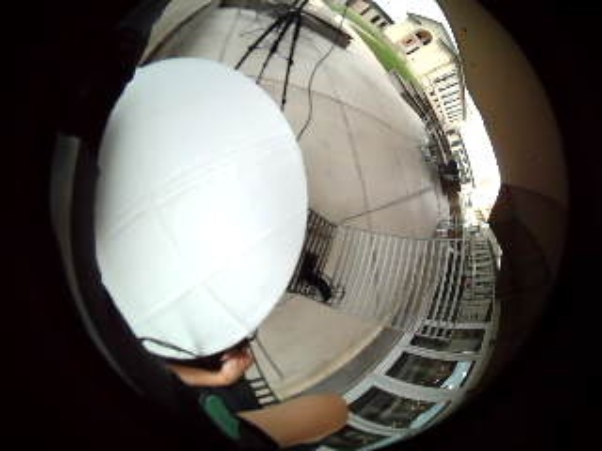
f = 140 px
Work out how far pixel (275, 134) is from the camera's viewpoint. 30 centimeters.
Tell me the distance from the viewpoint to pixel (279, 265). 29 centimeters.
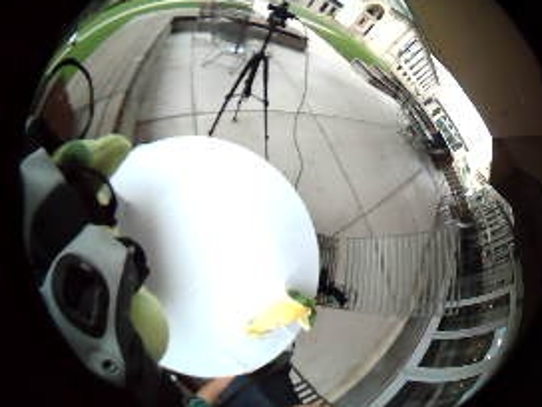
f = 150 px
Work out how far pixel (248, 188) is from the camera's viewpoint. 48 centimeters.
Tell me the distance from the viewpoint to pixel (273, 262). 43 centimeters.
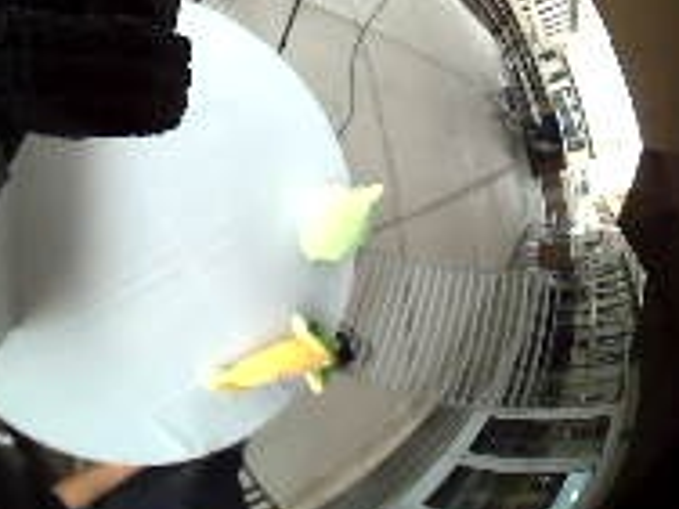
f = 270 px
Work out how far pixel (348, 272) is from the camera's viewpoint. 57 centimeters.
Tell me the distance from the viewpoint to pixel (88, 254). 26 centimeters.
